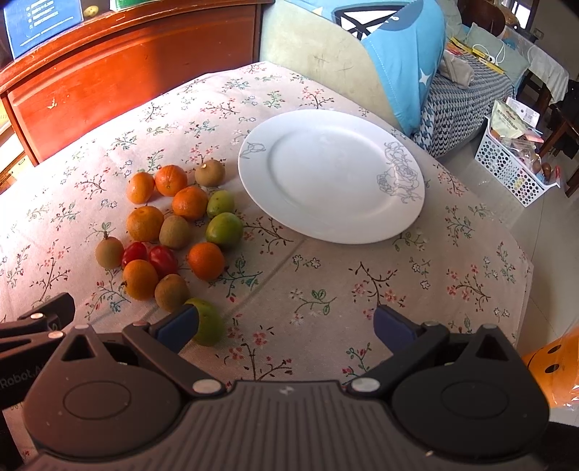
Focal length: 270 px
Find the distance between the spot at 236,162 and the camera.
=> 0.284 m
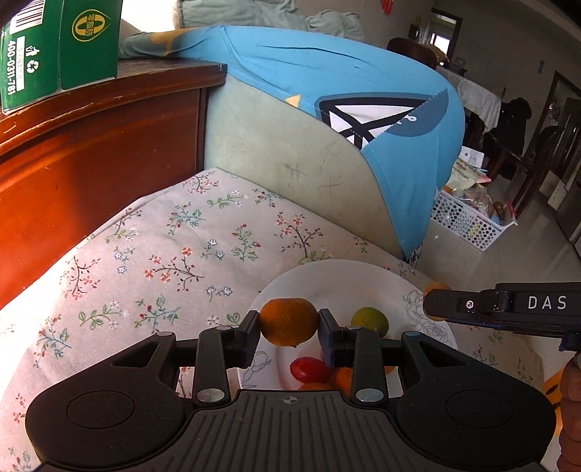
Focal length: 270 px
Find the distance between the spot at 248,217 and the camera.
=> 0.317 m
